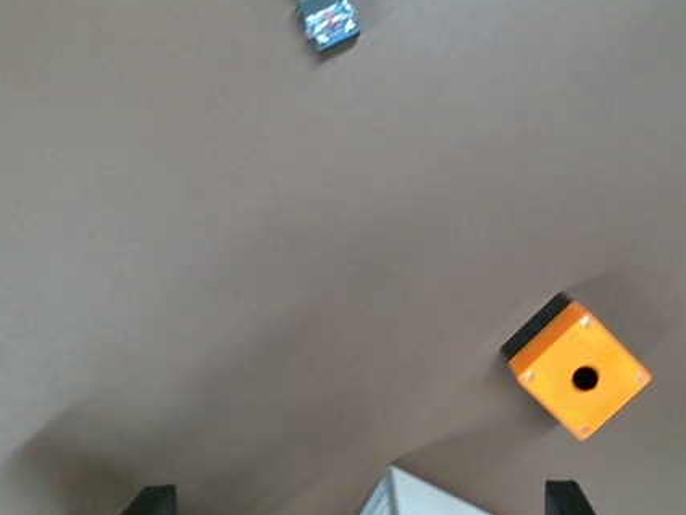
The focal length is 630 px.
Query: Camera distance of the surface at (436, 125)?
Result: 47.8 centimetres
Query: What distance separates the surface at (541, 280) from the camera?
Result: 50.2 centimetres
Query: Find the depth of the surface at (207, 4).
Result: 46.4 centimetres
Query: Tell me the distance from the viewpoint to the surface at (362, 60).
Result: 46.9 centimetres
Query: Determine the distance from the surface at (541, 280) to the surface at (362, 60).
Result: 22.5 centimetres
